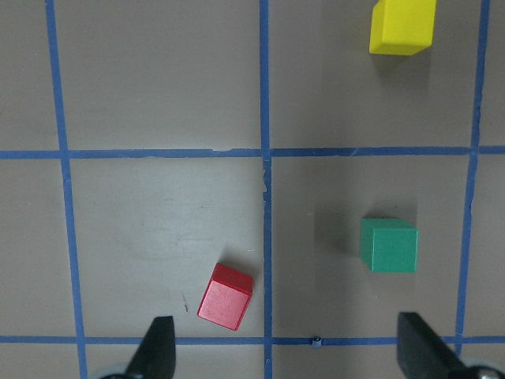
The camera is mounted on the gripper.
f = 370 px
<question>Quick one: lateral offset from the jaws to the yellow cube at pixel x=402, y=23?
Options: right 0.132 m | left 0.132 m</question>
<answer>right 0.132 m</answer>
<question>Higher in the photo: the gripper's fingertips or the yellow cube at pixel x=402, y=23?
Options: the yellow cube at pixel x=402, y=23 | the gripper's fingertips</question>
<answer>the yellow cube at pixel x=402, y=23</answer>
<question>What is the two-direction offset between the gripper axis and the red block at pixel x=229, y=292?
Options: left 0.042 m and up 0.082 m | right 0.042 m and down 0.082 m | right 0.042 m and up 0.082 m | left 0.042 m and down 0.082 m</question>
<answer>left 0.042 m and down 0.082 m</answer>
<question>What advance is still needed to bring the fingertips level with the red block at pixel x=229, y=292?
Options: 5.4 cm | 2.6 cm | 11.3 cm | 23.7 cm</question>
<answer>23.7 cm</answer>
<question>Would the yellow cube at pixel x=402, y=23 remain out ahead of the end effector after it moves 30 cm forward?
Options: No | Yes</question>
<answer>No</answer>
